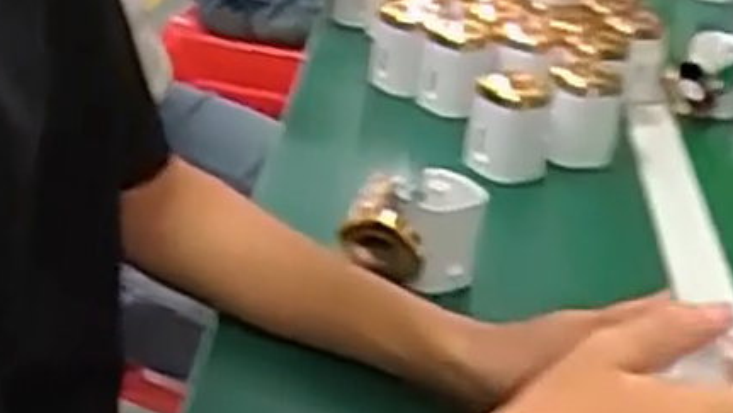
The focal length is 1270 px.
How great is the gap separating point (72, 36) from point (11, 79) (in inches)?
6.78

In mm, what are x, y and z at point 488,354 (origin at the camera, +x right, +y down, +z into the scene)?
(66, 80, 686)

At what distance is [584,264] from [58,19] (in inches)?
21.05

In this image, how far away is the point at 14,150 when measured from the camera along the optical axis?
56.2cm

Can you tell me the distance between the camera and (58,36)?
731mm

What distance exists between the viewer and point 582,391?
0.577 metres

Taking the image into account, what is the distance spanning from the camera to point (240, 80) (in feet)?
7.351

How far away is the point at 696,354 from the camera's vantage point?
58.1 cm

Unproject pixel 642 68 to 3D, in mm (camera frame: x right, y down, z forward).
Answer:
(255, -127, 1201)

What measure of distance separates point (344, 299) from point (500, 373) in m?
0.116

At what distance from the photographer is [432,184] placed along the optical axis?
2.809ft

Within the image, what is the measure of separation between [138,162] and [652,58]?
578mm

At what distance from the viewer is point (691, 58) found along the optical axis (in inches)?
47.09

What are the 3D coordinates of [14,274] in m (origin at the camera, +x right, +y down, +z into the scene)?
(-0.171, 0.033, 0.611)

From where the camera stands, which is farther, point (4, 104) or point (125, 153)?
point (125, 153)

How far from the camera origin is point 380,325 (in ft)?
2.432

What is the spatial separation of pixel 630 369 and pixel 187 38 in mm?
1775

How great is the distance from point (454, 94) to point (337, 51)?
283 mm

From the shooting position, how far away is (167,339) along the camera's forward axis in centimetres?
135.9
